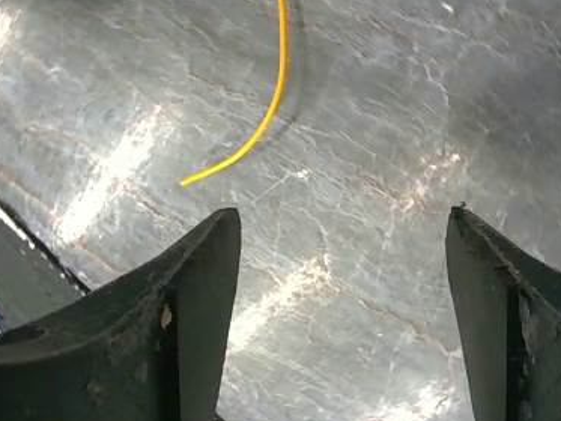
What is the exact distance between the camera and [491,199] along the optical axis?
0.175 metres

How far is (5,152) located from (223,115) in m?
0.109

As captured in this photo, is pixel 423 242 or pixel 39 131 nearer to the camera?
pixel 423 242

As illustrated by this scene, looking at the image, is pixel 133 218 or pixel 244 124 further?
pixel 133 218

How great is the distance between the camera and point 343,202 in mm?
198

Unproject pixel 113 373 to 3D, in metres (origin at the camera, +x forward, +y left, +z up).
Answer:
(0.074, 0.019, -0.019)

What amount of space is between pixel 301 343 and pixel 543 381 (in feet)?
0.543

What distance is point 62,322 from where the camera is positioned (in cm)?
8.8

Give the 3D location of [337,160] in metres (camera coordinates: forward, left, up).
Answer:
(0.191, -0.019, 0.017)

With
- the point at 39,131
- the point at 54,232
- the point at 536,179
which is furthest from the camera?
the point at 54,232

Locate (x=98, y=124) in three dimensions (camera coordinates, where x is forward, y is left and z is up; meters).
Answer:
(0.227, 0.068, 0.033)

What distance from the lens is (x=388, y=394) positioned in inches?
9.08

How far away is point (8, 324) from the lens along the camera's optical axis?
1.010ft

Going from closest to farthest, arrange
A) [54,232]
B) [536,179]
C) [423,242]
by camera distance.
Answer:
[536,179], [423,242], [54,232]

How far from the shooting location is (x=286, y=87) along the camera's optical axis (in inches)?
7.35

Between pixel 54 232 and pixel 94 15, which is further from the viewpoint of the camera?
pixel 54 232

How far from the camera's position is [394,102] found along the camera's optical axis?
17.4 centimetres

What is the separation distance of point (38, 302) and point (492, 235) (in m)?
0.235

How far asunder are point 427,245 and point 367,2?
0.081 m

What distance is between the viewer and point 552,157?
16.1cm

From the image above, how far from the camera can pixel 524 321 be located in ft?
0.275

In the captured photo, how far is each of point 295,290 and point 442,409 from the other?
0.071 m

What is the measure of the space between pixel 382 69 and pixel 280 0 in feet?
0.123
